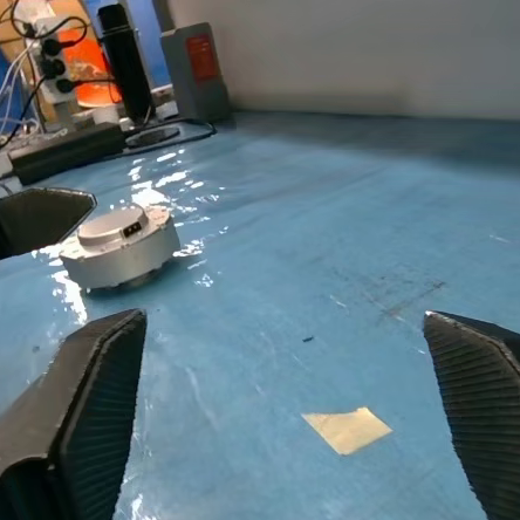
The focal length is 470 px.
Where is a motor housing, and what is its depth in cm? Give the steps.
Location: (121, 246)
Endpoints: (65, 266), (175, 227)
Size in pixels = sqrt((175 - 65)**2 + (266 - 227)**2) = 117 px
Actual size ~ 8.6 cm
Distance = focal length * actual size / size in pixels = 470 * 8.6 / 117 = 34.5 cm
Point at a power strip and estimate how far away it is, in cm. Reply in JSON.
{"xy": [53, 67], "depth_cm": 87.5}
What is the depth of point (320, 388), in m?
0.22
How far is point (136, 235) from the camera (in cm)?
33.4
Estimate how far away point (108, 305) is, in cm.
34.3
